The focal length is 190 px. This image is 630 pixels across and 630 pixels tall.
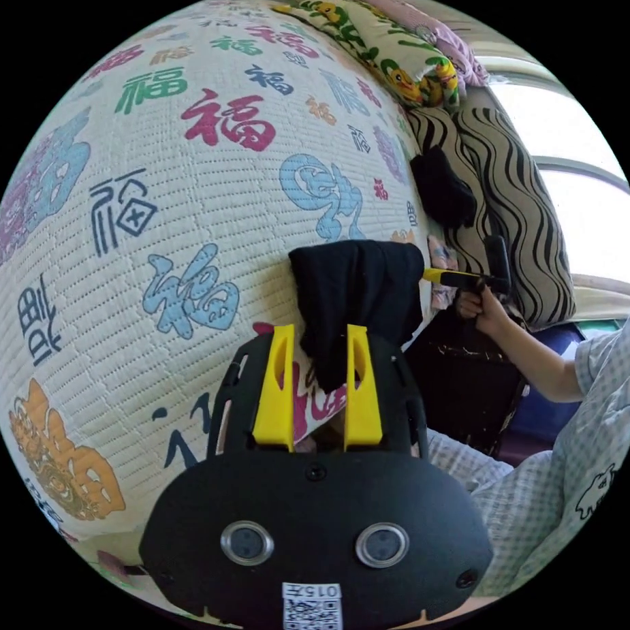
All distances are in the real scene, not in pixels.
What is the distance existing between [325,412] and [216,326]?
197 mm

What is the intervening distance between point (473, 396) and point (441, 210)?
654 mm

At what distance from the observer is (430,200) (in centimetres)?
51.4

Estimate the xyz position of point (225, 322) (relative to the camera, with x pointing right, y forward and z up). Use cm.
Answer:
(-8.6, 17.1, -0.7)

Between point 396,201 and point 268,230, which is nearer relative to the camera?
point 268,230

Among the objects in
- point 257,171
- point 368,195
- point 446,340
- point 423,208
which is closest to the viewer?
point 257,171

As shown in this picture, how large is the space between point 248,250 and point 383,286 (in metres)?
0.180

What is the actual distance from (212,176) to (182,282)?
0.110 metres

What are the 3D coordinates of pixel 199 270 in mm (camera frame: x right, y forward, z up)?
(-104, 152, 41)

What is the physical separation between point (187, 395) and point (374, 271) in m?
0.253

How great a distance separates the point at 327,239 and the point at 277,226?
3.00 inches

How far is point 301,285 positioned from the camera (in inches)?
8.37

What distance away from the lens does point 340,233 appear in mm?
260

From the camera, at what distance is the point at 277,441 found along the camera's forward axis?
60mm

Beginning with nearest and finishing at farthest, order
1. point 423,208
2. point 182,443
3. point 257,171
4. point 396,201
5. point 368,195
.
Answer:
point 182,443
point 257,171
point 368,195
point 396,201
point 423,208

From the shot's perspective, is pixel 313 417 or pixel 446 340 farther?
pixel 446 340

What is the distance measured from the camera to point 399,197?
0.395m

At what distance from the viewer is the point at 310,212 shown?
0.223 m

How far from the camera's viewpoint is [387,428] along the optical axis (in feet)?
0.199

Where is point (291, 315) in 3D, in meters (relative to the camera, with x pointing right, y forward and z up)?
(-0.027, 0.218, -0.001)

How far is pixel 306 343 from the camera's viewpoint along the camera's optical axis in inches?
8.99

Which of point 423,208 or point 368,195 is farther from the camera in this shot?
point 423,208

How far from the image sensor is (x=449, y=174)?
0.421 meters
